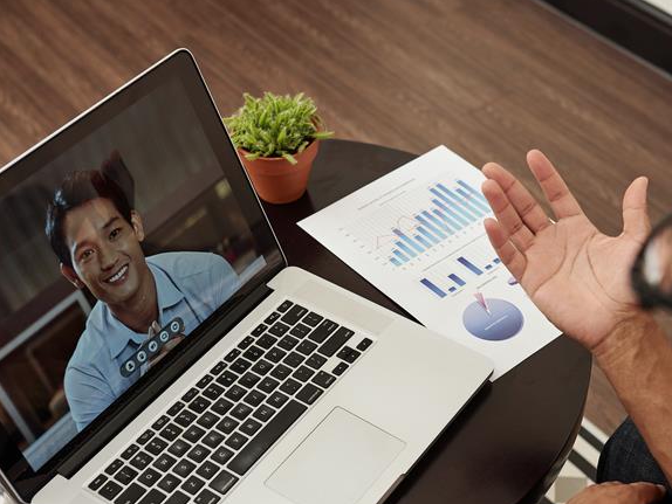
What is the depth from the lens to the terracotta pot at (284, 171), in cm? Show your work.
Opposite edges: (238, 153), (318, 153)
Real span across the line of sight ≈ 11.8 cm
Span in the image = 318 − 238 = 80 px
Focal length ≈ 930 px
Depth = focal length × real span ÷ span in the image = 930 × 11.8 ÷ 80 = 137.2 cm
